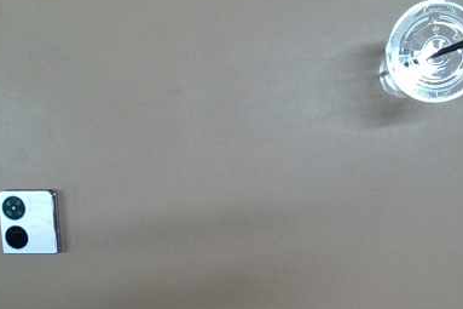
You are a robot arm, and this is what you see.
> Is the phone wider than 5cm in width? Write 1 for yes and 0 for no.
1
> camera fixed. does the phone move left or right to get centred horizontally?
Right
